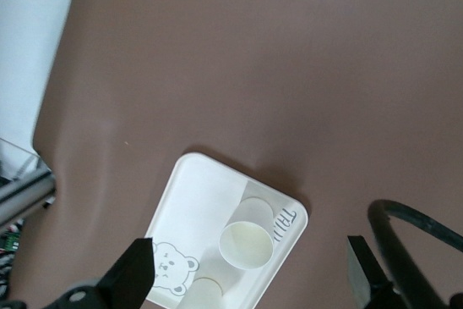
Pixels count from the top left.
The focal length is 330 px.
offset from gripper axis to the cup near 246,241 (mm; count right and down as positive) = (-22, 144)
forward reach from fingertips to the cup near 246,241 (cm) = 29
